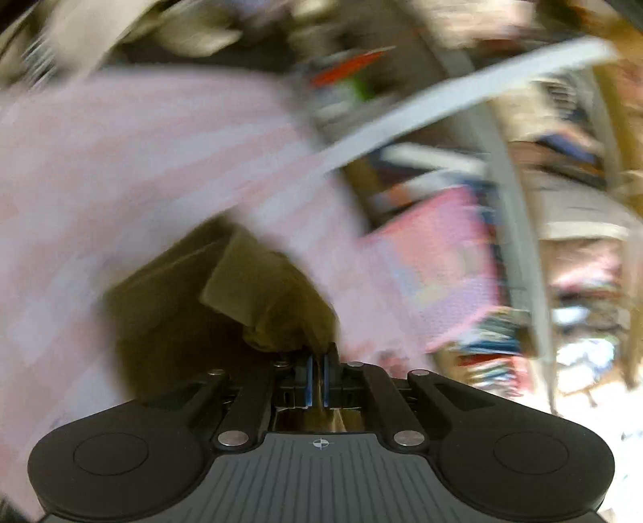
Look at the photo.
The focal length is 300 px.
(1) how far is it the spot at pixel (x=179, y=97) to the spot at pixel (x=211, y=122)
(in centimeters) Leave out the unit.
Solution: 4.8
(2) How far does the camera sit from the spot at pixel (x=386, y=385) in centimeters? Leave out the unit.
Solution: 8.7
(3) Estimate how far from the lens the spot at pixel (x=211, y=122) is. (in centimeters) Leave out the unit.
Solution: 28.1
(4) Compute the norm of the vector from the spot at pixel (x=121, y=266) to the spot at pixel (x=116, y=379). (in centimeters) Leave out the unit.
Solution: 7.3
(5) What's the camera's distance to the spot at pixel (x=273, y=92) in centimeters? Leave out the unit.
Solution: 42.6
